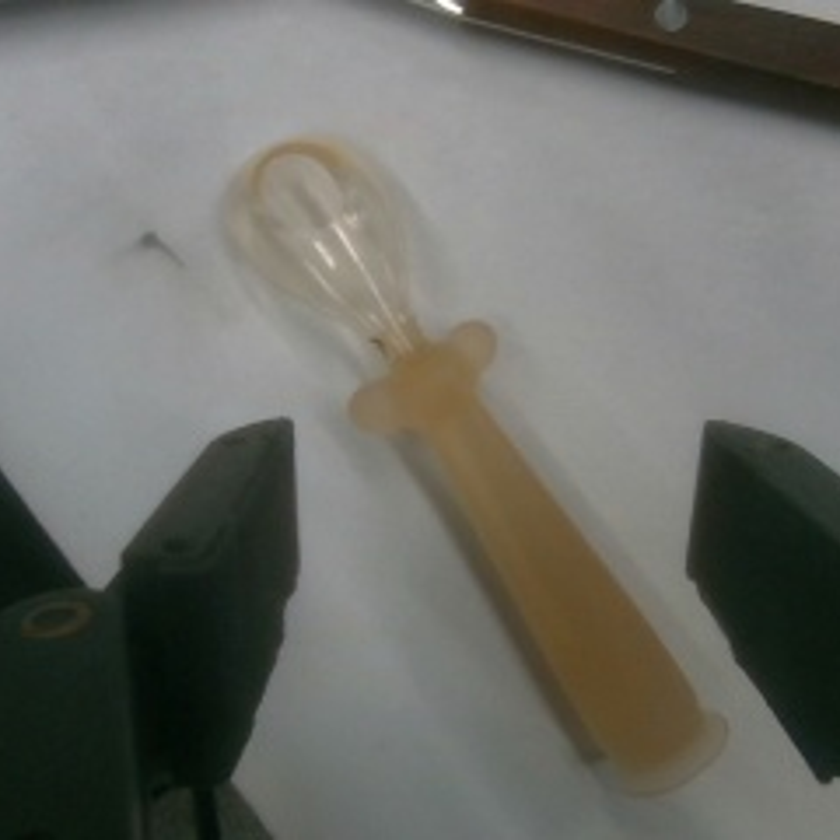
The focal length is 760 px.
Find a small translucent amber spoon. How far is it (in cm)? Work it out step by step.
Location: (316, 229)
Edge pixels: (261, 154), (705, 762)
Size in pixels = sqrt((705 - 261)^2 + (762 - 154)^2) = 753 px
Real size ≈ 13.8 cm
Distance = focal length * real size / size in pixels = 760 * 13.8 / 753 = 13.9 cm
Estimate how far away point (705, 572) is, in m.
0.098
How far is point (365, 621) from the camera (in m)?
0.136
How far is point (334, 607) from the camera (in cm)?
13.6
